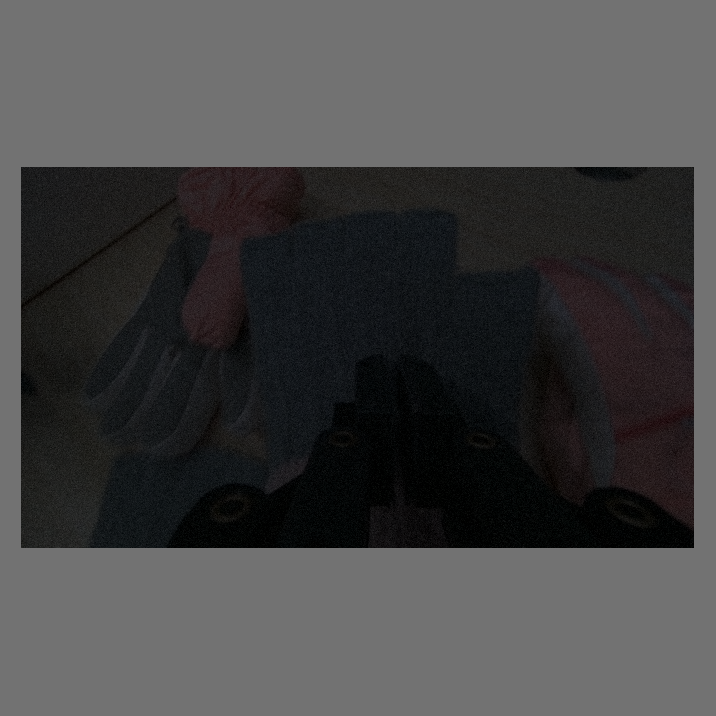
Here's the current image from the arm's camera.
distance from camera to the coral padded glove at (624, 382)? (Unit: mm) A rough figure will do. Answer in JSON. {"value_mm": 127}
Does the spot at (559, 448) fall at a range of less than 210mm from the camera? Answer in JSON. {"value": true}
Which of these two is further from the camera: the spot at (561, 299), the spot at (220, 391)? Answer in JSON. {"value": "spot at (220, 391)"}
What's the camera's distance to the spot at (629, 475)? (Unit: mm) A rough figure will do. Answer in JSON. {"value_mm": 120}
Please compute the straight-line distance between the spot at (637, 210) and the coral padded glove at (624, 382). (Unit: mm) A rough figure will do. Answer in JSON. {"value_mm": 172}
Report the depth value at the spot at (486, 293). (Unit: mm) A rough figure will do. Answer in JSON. {"value_mm": 118}
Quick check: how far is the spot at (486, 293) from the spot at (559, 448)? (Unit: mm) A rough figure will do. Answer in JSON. {"value_mm": 78}
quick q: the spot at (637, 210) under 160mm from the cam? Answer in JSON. {"value": false}
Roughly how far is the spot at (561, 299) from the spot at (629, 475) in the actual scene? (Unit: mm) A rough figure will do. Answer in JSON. {"value_mm": 74}
